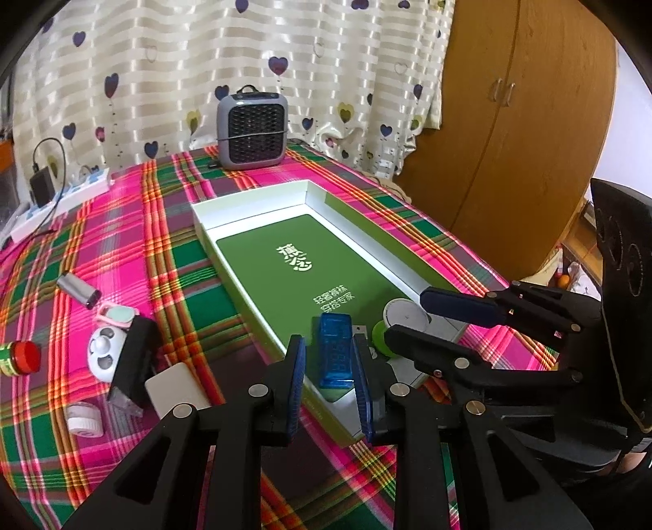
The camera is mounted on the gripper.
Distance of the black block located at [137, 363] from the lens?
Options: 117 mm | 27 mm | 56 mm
117 mm
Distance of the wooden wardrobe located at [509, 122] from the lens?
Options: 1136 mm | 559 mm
559 mm
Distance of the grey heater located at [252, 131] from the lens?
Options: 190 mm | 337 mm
337 mm
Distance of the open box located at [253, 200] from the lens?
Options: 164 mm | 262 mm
262 mm
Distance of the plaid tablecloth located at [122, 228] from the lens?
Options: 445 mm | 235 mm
235 mm
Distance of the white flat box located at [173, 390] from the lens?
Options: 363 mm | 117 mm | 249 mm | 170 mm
117 mm
